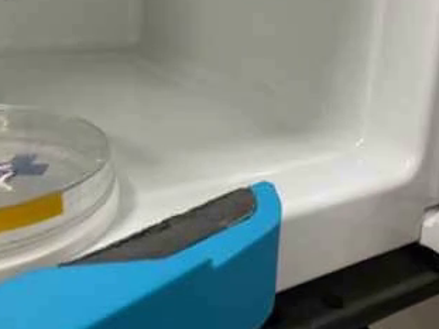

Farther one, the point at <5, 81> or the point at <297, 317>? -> the point at <5, 81>
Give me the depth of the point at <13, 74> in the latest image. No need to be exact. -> 37 centimetres
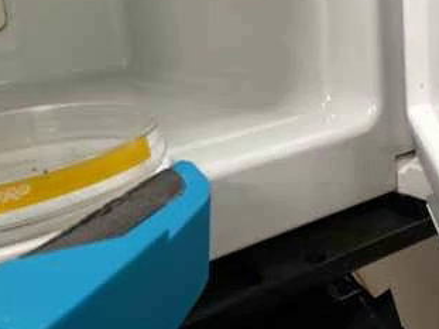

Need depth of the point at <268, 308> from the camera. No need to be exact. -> 23 centimetres
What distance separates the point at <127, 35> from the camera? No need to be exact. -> 44 centimetres
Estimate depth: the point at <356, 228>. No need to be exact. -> 24 centimetres
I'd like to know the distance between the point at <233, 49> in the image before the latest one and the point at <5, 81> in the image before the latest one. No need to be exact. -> 13 centimetres
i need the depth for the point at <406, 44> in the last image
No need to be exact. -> 23 centimetres
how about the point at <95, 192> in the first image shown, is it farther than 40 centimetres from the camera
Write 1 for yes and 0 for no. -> 0
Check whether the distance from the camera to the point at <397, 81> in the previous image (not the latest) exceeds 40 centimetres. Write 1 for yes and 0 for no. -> 0
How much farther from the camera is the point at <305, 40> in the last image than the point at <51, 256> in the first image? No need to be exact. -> 9 centimetres
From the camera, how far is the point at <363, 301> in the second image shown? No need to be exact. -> 25 centimetres
